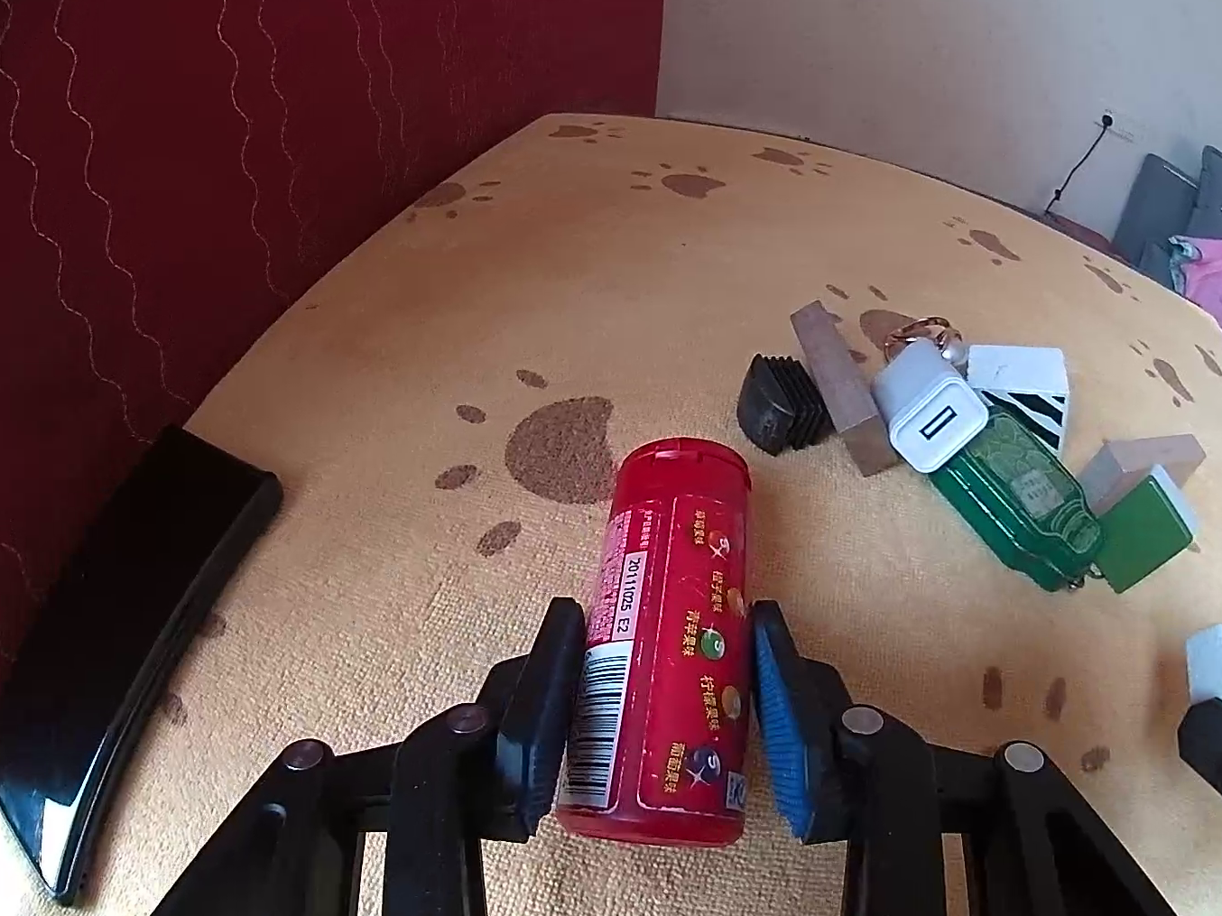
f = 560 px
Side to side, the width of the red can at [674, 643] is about 1.3 inches.
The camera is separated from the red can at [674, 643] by 3.9 inches.
